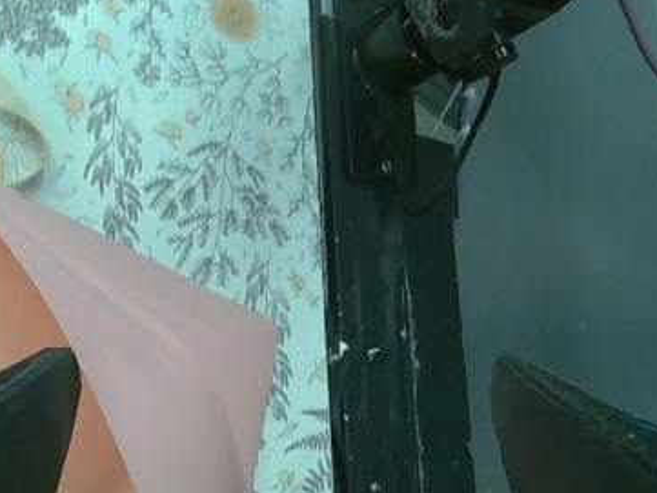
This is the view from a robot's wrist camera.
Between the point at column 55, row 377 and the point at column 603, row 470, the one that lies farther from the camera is the point at column 55, row 377.
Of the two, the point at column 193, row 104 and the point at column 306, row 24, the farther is the point at column 306, row 24.
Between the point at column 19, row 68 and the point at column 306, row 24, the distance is 221 mm.
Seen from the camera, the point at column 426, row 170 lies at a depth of 581 mm.
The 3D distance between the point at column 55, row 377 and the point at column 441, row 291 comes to 452 mm.
